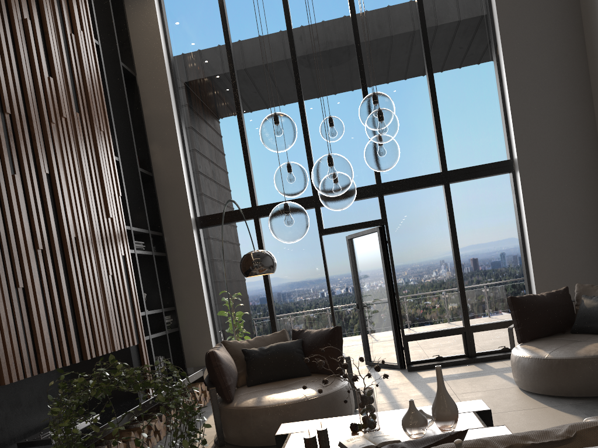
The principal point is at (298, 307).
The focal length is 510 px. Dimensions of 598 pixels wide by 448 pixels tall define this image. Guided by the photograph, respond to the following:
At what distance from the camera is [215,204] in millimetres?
7185

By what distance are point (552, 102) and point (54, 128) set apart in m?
5.64

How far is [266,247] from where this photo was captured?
713cm

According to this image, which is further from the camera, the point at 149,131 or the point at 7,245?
the point at 149,131

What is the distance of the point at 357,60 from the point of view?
6.81 m

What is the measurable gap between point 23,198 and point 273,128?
7.04ft

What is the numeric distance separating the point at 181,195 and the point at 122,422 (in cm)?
351

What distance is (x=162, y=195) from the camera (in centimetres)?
700

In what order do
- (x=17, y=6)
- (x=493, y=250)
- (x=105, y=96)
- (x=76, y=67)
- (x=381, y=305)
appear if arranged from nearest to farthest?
1. (x=17, y=6)
2. (x=76, y=67)
3. (x=105, y=96)
4. (x=493, y=250)
5. (x=381, y=305)

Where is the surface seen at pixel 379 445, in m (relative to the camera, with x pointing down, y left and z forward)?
(0.80, -0.46, 2.93)

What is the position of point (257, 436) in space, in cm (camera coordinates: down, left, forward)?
(112, 36, 443)

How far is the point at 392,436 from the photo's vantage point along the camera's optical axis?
10.0ft

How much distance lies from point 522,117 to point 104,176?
499 cm

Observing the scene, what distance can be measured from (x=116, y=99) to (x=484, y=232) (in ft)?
16.6

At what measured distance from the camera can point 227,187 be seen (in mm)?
7149

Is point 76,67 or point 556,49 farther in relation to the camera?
point 556,49

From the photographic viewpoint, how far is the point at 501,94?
650cm

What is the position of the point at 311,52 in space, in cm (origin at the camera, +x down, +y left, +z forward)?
(-343, -17, 688)

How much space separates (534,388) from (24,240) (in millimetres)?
4513

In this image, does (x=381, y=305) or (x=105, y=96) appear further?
(x=381, y=305)

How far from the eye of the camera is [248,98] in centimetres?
703

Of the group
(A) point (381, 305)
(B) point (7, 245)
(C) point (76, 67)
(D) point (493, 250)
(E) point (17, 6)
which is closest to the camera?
(B) point (7, 245)

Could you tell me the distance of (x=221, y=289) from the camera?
726 centimetres
